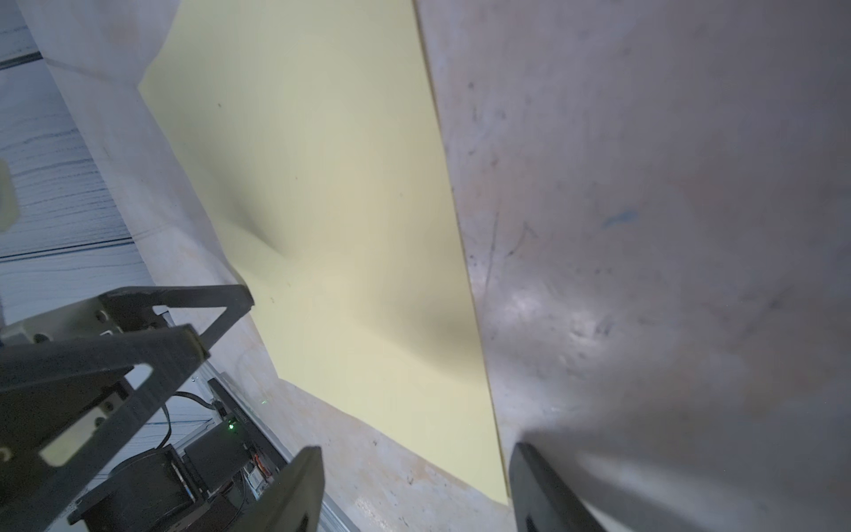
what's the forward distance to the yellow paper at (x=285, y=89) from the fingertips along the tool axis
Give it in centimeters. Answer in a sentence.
Projected onto the approach axis, the distance from the fingertips to the yellow paper at (x=285, y=89) comes to 4.1 cm.

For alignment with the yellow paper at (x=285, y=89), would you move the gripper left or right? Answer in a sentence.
Horizontally, the yellow paper at (x=285, y=89) is offset from the gripper to the left.

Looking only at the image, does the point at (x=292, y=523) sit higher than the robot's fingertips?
No.

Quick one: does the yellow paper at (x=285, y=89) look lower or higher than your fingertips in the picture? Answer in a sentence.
The yellow paper at (x=285, y=89) is higher in the picture.

